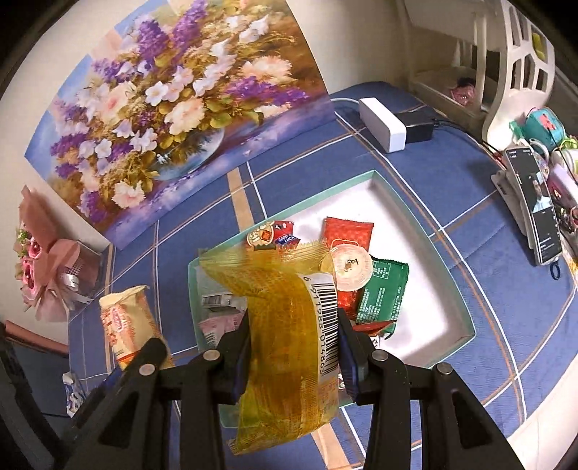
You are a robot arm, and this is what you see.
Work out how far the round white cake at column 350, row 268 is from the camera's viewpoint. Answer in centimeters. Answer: 20.0 centimeters
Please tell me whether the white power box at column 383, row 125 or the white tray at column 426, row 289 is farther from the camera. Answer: the white power box
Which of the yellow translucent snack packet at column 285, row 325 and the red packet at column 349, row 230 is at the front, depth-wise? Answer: the yellow translucent snack packet
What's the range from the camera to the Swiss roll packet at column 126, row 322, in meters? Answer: 0.129 meters
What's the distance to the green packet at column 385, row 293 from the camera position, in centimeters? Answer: 20.2 centimeters
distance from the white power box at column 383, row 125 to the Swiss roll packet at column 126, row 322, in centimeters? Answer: 38.4 centimeters
